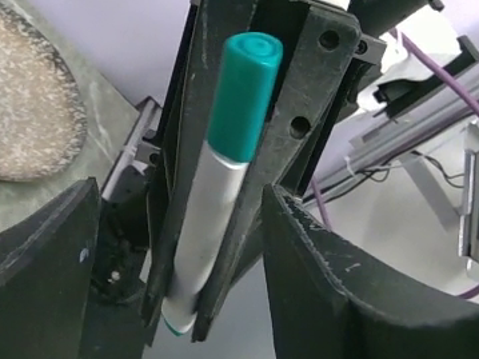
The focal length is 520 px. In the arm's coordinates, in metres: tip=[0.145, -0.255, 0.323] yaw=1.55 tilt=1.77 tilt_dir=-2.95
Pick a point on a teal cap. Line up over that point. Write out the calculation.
Teal cap: at (246, 95)
Spot straight below the gripper: (180, 193)
Gap right in the image ≈ -0.017 m (measured in the arm's xy plane; from this camera angle, the point appears right of the landing spot)
Gap up in the image ≈ -0.011 m (measured in the arm's xy plane; from this camera angle, the point appears above the landing spot)
Image right, in the arm's axes = (cos(yaw), sin(yaw)) = (cos(1.55), sin(1.55)) = (0.021, 1.000)
Image up, in the arm's axes = (-sin(yaw), cos(yaw)) = (-1.000, 0.021)
Move = gap right × image right + gap up × image up = -0.017 × (0.021, 1.000) + (-0.011) × (-1.000, 0.021) = (0.011, -0.017) m
Target = tip + move = (0.145, -0.255) + (0.011, -0.017) = (0.156, -0.272) m
Length of the move = √(0.011² + (-0.017)²) = 0.02025 m
Lined up before the move (within 0.02 m)? 0.02025 ≥ 0.02, so no
